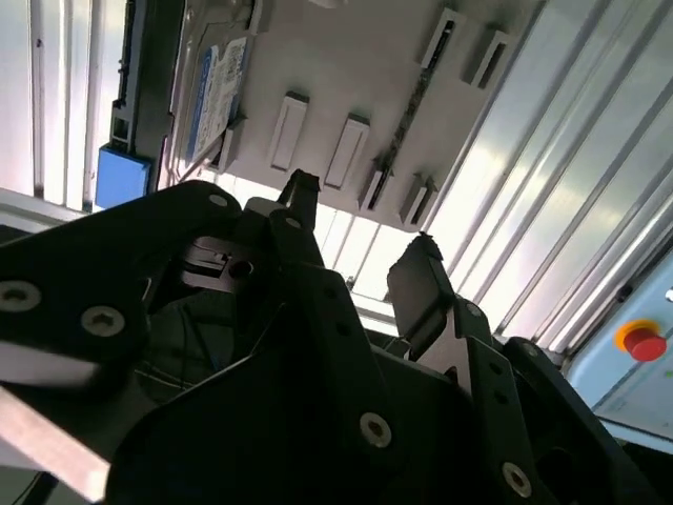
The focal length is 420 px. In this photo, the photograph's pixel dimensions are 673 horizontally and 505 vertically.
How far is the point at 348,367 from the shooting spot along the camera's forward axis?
7.1cm

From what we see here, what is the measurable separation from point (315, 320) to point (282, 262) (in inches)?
0.82

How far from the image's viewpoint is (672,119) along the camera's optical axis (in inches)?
12.21

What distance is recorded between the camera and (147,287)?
0.08 metres

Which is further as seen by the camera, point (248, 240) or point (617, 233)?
point (617, 233)

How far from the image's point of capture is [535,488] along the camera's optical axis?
67 mm

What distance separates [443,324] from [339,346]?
0.184ft

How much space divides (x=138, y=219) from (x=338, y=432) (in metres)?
0.06

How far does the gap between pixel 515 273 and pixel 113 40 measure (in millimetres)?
374

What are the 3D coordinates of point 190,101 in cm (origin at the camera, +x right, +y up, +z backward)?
(-6.2, 6.5, -18.0)

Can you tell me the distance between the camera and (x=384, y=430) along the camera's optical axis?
6.4cm

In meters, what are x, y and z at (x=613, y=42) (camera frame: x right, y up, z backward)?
(0.193, 0.144, -0.286)

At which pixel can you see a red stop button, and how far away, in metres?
[641, 341], 0.354 metres

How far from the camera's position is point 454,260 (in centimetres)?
37.6

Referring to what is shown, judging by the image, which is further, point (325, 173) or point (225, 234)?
point (325, 173)

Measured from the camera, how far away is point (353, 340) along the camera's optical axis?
7.8 centimetres

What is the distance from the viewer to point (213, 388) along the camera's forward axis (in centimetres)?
6.7

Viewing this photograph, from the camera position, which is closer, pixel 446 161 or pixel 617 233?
pixel 446 161
